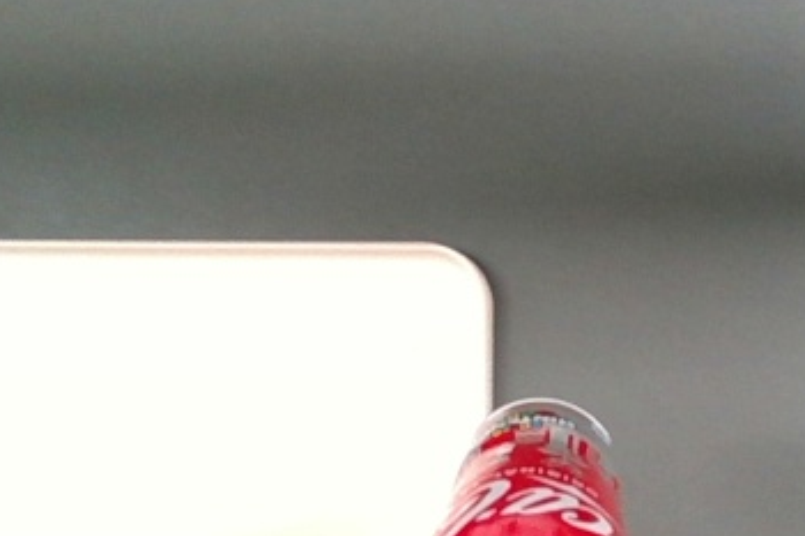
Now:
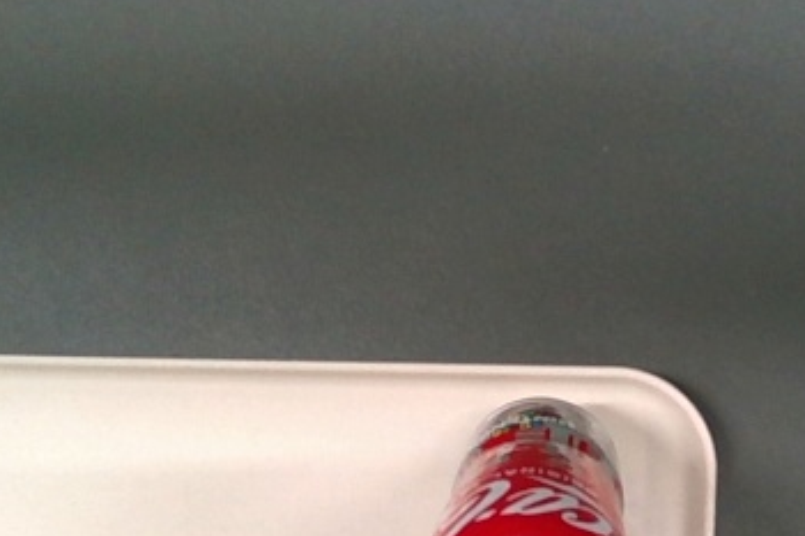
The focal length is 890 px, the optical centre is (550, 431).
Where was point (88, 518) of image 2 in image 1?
[88, 350]
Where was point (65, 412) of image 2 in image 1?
[71, 280]
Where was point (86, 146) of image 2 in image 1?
[82, 103]
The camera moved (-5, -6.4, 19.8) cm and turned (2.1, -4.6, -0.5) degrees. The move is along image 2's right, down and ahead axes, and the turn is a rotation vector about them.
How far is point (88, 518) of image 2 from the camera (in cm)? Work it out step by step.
Same point in image 1: (88, 350)
Lens distortion: small
Corrected for the turn = (88, 350) rotated by (-2.1, 4.6, 0.5) degrees = (177, 382)
Disparity in y = 382 - 518 = -136 px
Pixels from centre = 382 - 431 = -49 px
Depth = (focal length * move down - pixels from centre * move ahead) / disparity = (890 * (-6.4) - (-49) * 19.8) / (-136) = (-5696 - (-970.2)) / (-136) = -4725.8 / (-136) = 34.7 cm
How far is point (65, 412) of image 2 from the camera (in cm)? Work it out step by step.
Same point in image 1: (71, 280)
Lens distortion: small
Corrected for the turn = (71, 280) rotated by (-2.1, 4.6, 0.5) degrees = (163, 315)
Disparity in x = 163 - 65 = 98 px
Pixels from centre = 163 - 550 = -387 px
Depth = (focal length * move right - pixels from centre * move ahead) / disparity = (890 * (-5) - (-387) * 19.8) / 98 = (-4450 - (-7662.6)) / 98 = 3212.6 / 98 = 32.8 cm
